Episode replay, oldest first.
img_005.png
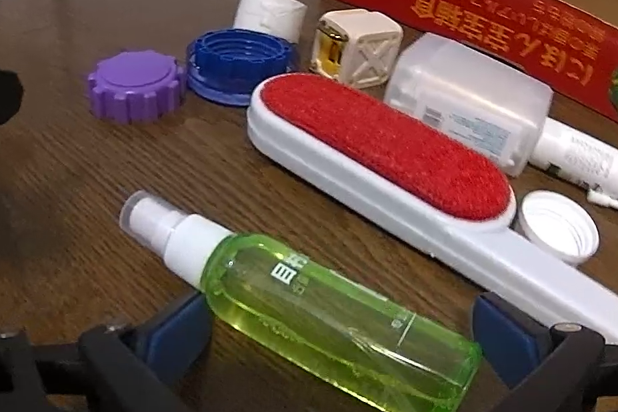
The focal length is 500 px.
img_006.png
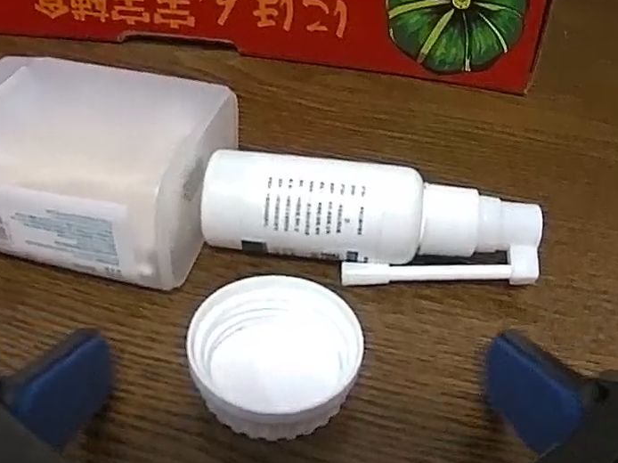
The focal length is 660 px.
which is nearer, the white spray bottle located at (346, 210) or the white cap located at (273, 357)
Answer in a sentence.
Comparing the white spray bottle located at (346, 210) with the white cap located at (273, 357), the nearer to the camera is the white cap.
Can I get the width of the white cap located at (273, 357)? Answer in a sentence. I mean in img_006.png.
The real width of the white cap located at (273, 357) is roughly 0.04 m.
